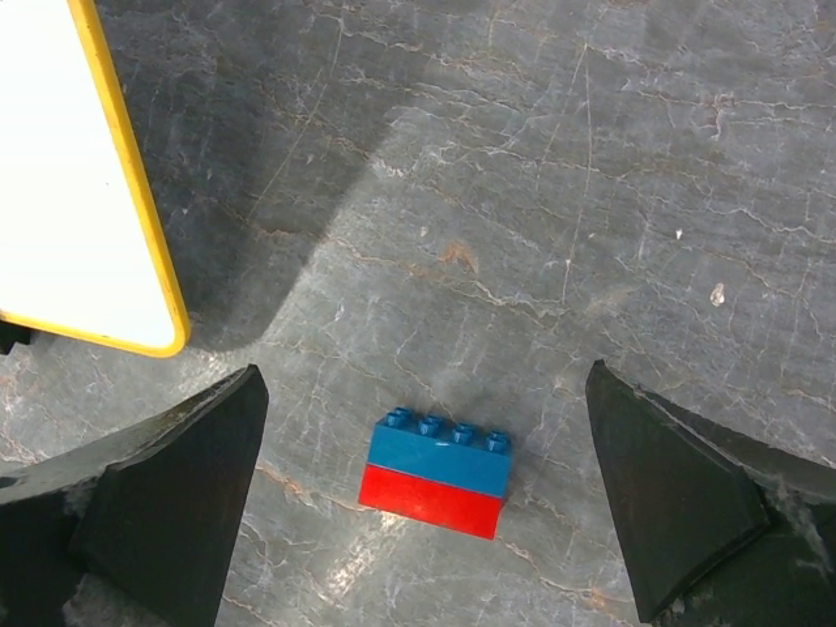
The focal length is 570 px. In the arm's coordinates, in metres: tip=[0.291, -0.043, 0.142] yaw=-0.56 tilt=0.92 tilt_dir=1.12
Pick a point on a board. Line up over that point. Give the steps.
Board: at (21, 227)
Spot straight below the gripper: (465, 356)
Error right in the picture ≈ -0.191 m
Error up in the picture ≈ 0.058 m
Picture right, in the arm's axes = (cos(yaw), sin(yaw)) = (cos(-0.56), sin(-0.56)) = (0.847, -0.531)
Picture up, in the arm's axes = (-sin(yaw), cos(yaw)) = (0.531, 0.847)
Move = error right × picture right + error up × picture up = -0.191 × (0.847, -0.531) + 0.058 × (0.531, 0.847) = (-0.131, 0.151) m
Goal = tip + move = (0.291, -0.043) + (-0.131, 0.151) = (0.160, 0.108) m
Distance to move = √((-0.131)² + 0.151²) = 0.200 m
Lined up before the move (within 0.02 m)? 0.200 ≥ 0.02, so no
